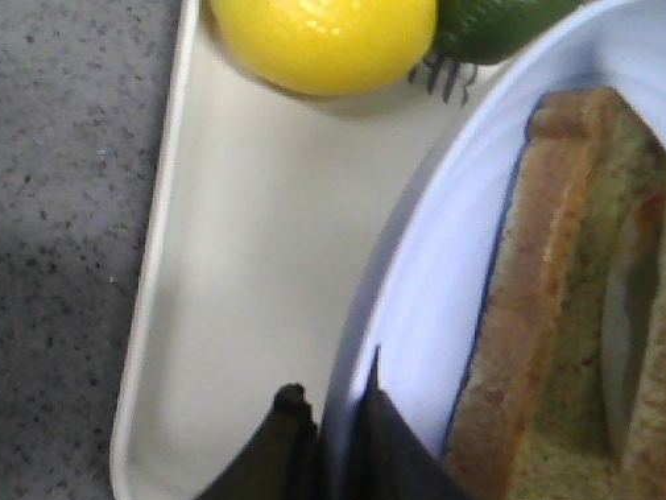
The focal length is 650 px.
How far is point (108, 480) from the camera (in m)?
0.181
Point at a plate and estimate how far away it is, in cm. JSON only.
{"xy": [420, 296], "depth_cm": 13.9}
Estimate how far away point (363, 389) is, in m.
0.107
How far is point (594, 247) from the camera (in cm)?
15.0
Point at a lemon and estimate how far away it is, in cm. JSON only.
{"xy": [314, 46], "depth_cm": 19.6}
